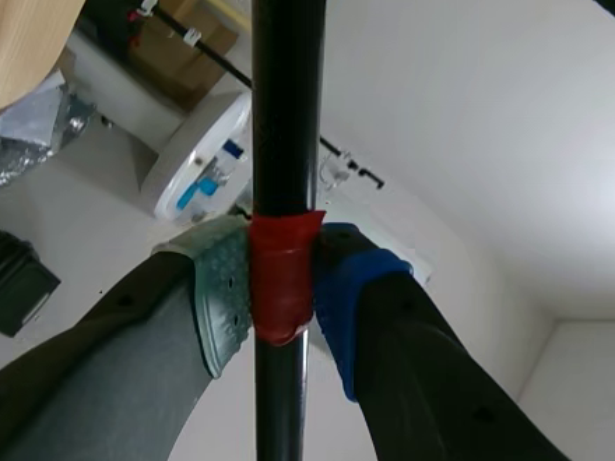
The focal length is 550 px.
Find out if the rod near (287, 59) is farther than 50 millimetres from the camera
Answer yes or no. Yes
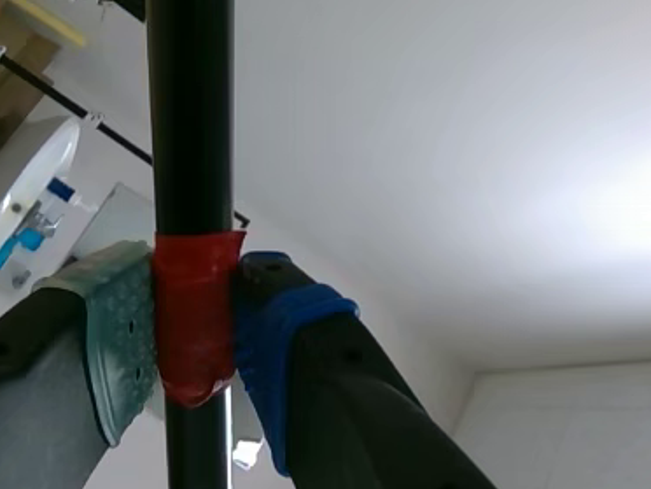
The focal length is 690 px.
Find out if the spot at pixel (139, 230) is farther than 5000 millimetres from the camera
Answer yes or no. No
